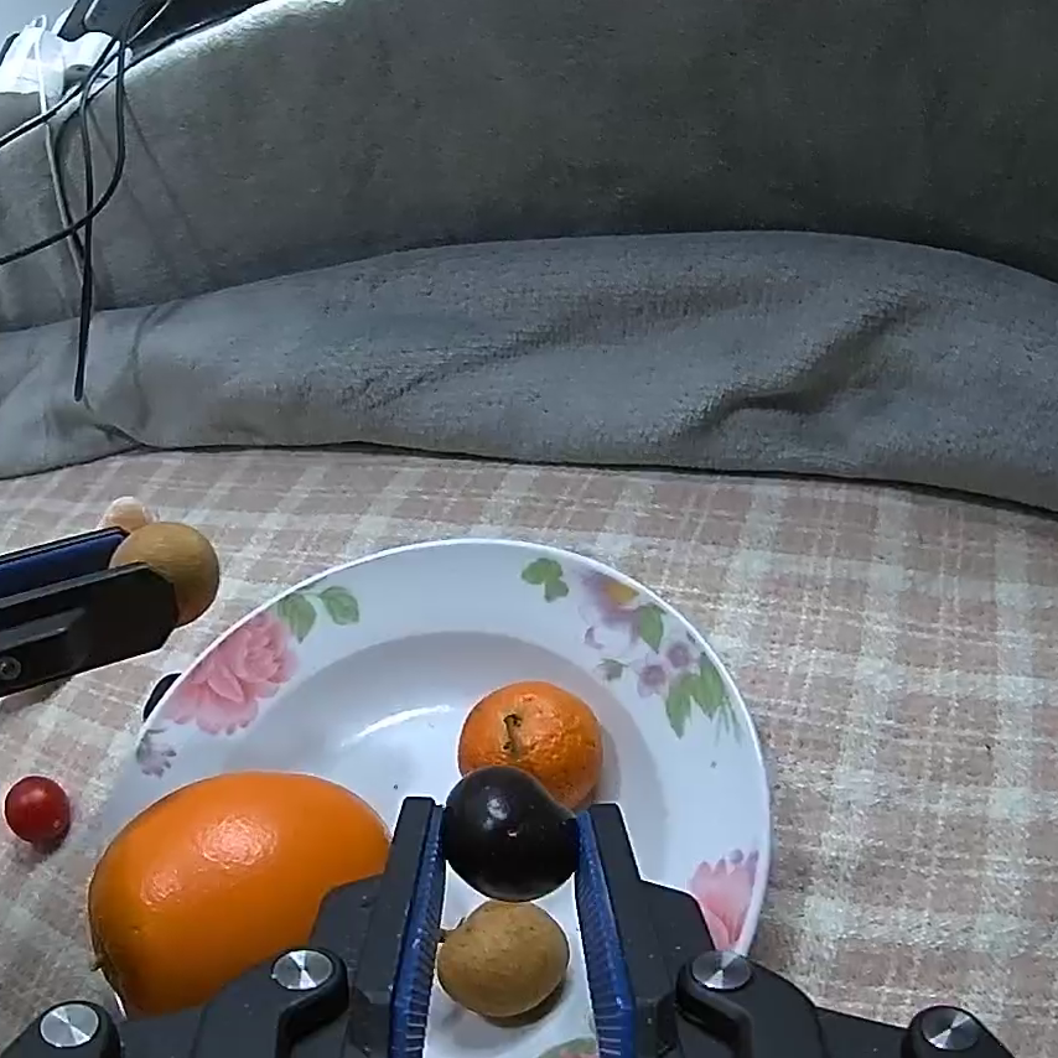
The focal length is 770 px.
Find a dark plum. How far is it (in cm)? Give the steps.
Pixel: (508, 848)
Edge pixels: (455, 787), (559, 887)
Span in the image = sqrt((559 - 455)**2 + (887 - 787)**2) = 144 px
True span ~ 2.3 cm
Depth = focal length * true span / span in the image = 770 * 2.3 / 144 = 12.3 cm
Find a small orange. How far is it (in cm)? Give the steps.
Pixel: (533, 745)
Edge pixels: (467, 714), (603, 764)
Span in the image = sqrt((603 - 467)**2 + (764 - 714)**2) = 145 px
True span ~ 3.6 cm
Depth = focal length * true span / span in the image = 770 * 3.6 / 145 = 19.1 cm
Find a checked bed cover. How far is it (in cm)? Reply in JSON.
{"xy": [991, 779], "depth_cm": 17.8}
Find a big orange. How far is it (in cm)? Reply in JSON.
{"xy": [238, 885], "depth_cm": 13.6}
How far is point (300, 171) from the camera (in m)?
0.284
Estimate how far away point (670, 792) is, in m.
0.179
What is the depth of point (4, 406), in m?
0.409
